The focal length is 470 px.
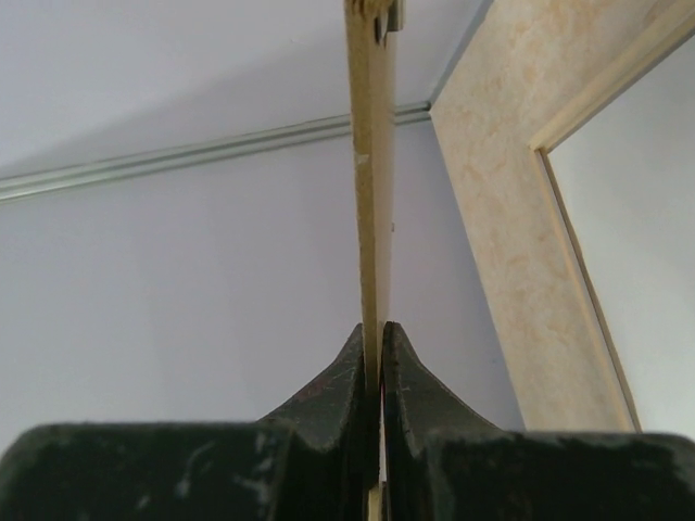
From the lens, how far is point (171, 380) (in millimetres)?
828

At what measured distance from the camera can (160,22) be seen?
56.8cm

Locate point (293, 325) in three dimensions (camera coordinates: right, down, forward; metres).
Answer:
(-0.095, 0.117, 0.861)

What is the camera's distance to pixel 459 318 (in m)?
0.885

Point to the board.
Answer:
[370,195]

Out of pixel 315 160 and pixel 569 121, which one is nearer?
pixel 569 121

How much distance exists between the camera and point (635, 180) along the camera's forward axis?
426mm

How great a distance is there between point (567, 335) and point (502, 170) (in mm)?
253

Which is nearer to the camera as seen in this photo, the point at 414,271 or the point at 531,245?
the point at 531,245

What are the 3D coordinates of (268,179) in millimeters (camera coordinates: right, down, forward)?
(-145, -151, 898)

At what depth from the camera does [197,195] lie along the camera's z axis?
34.70 inches

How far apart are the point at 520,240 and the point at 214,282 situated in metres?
0.529

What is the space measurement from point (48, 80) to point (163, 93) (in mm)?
139

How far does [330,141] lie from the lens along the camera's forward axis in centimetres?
92.1

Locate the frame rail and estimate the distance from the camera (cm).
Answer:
[572,250], 54.7 cm

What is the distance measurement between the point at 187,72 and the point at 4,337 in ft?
1.754

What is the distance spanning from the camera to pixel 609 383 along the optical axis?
53.3cm

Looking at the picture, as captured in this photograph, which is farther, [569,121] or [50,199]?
[50,199]

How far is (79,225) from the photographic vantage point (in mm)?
857
